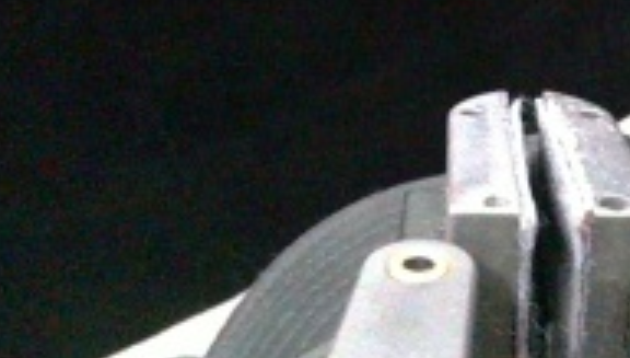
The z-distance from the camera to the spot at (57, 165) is 1083 mm.
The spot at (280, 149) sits 1158 mm from the camera.
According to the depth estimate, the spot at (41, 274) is 1164 mm from the camera.
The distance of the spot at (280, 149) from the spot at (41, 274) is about 389 mm.
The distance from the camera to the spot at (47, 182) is 1091 mm.
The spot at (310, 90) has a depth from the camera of 1117 mm.
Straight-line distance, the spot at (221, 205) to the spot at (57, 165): 241 mm.
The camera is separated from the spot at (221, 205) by 1183 mm.
